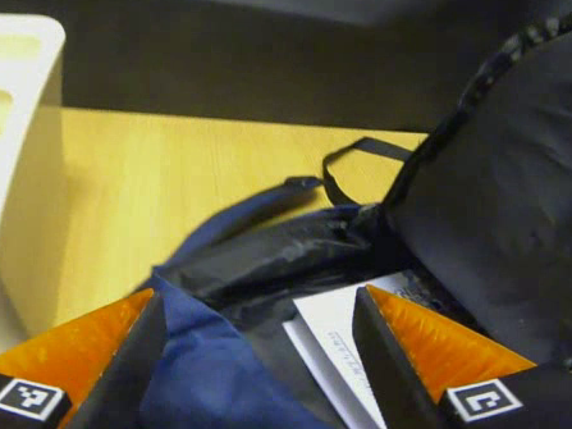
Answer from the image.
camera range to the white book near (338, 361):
25.4 centimetres
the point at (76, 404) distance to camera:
7.7 centimetres
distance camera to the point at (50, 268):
27.2 centimetres
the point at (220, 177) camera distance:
48.1 centimetres
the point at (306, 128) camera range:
60.7 centimetres
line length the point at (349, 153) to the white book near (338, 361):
39.9 centimetres
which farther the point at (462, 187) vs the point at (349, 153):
The point at (349, 153)
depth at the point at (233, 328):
27.8 centimetres
